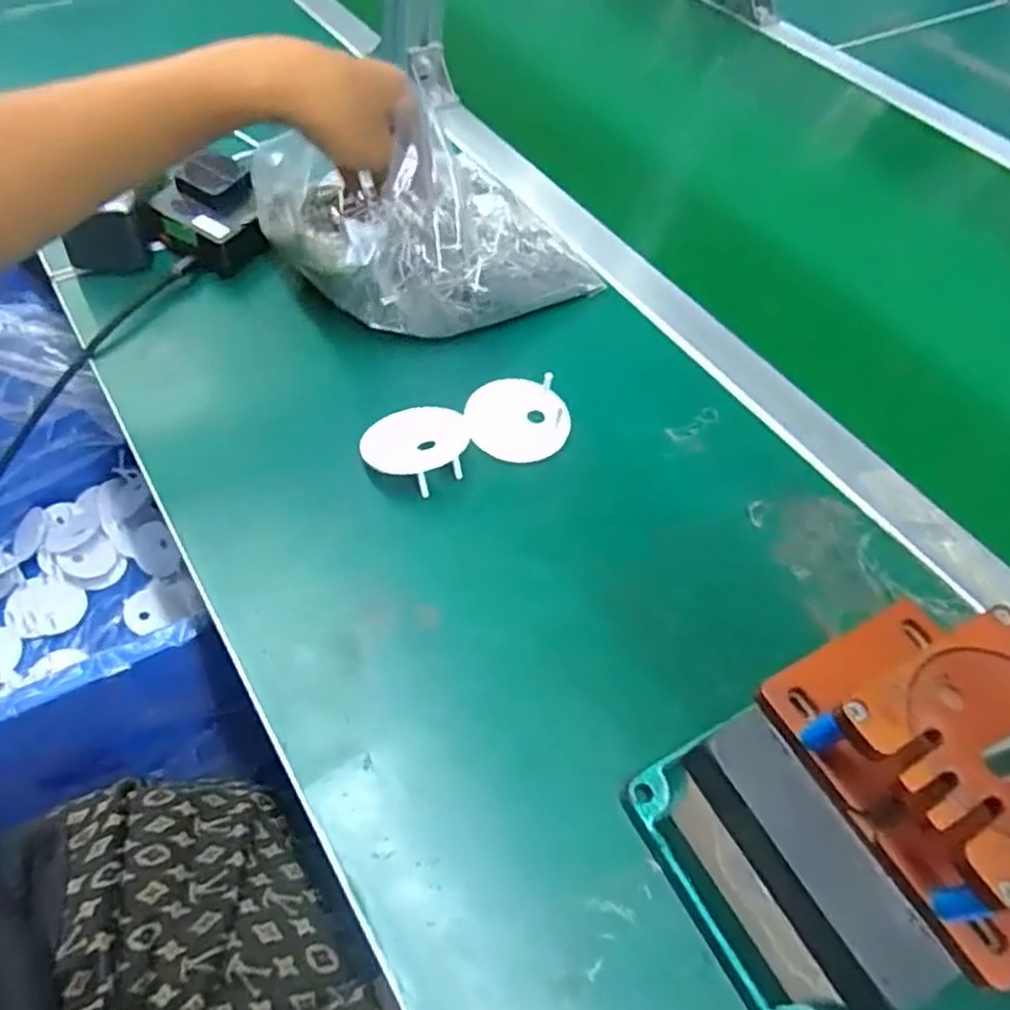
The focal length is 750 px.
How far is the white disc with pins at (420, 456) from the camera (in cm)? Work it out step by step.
Edges: (359, 444), (469, 444)
Physical size ≈ 6.6 cm
Size in the image = 469 - 359 = 110 px
Distance = focal length * physical size / size in the image = 750 * 6.6 / 110 = 45.0 cm
